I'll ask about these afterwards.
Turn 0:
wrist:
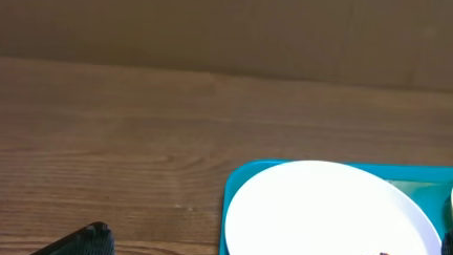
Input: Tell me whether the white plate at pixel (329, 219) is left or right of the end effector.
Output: Right
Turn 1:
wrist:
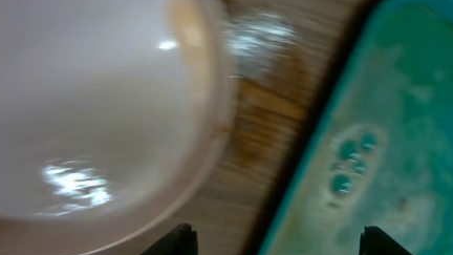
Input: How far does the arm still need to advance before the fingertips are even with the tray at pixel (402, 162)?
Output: 15 cm
